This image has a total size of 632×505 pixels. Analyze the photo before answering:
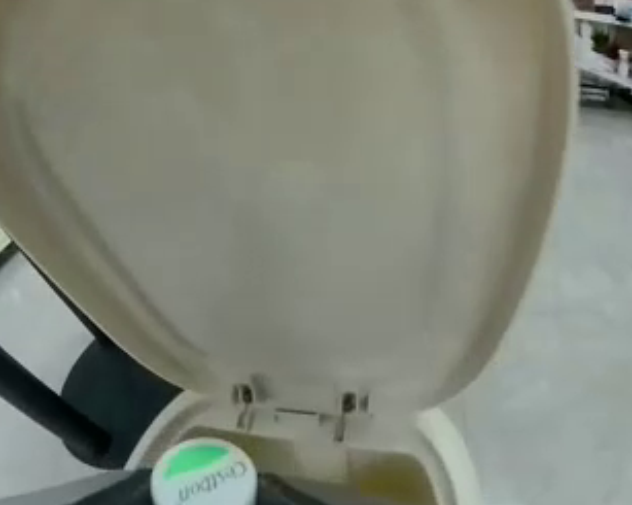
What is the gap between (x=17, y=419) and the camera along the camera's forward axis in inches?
22.78

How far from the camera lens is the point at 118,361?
68.9 cm

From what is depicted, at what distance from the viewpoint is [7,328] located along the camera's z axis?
3.250 feet

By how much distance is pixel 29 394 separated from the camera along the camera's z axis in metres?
0.34

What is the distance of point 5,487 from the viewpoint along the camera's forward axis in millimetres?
398

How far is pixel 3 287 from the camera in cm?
139.3

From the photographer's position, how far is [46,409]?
0.37m

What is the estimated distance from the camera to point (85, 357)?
0.73 m
